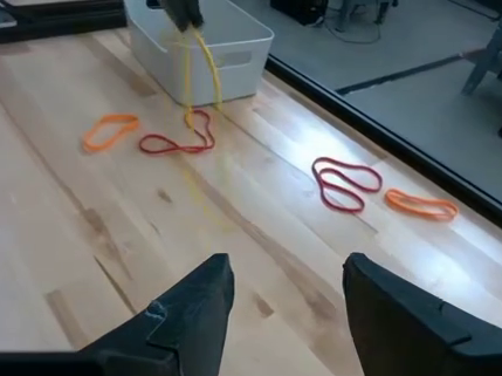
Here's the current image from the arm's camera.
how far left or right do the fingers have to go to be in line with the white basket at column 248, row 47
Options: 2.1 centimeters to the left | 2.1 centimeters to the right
2.1 centimeters to the left
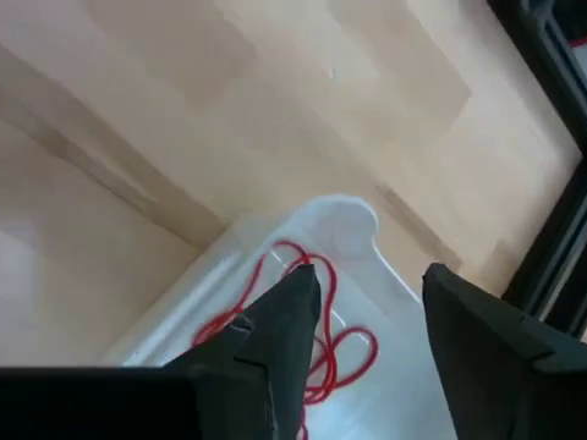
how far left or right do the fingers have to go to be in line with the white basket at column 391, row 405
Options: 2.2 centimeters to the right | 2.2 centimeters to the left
2.2 centimeters to the right
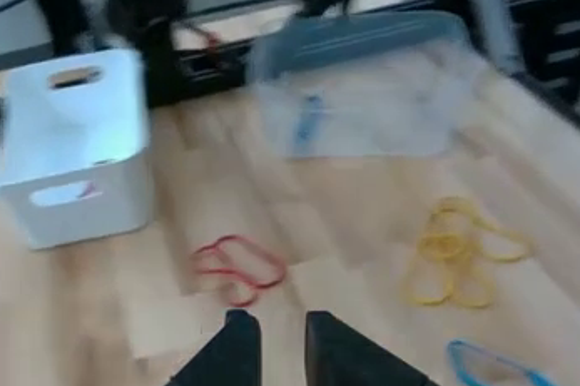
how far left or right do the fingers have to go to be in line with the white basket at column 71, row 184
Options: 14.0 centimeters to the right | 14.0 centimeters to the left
14.0 centimeters to the left
